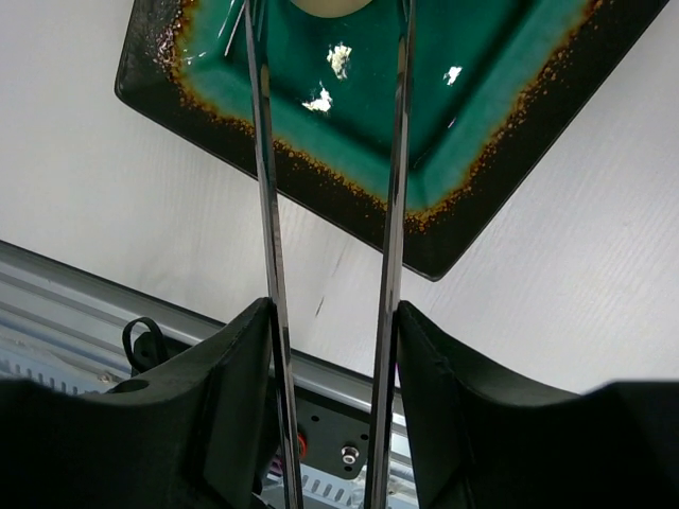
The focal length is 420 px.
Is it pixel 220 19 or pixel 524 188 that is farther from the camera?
pixel 524 188

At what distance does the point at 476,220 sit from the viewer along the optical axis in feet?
0.715

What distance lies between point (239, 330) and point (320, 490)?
306 mm

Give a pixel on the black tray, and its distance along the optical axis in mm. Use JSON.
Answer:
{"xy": [467, 227], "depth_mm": 221}

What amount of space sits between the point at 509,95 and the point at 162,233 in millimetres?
225

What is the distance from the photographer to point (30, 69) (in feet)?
0.802

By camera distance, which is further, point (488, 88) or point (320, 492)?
point (320, 492)

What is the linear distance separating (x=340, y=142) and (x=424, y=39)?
2.51 inches

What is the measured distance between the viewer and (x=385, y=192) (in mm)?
226

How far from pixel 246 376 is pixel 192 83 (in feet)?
0.576

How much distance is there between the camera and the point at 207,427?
72mm

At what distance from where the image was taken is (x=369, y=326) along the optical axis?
11.04 inches

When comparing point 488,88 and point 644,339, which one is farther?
point 644,339

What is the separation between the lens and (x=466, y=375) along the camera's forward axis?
8.2cm

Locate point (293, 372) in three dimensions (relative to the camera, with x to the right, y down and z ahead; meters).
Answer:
(-0.035, 0.085, 0.306)

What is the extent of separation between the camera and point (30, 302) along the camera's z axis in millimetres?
321

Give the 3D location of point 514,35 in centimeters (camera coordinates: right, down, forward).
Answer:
(7.9, -10.2, 18.7)

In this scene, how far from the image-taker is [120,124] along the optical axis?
250 millimetres
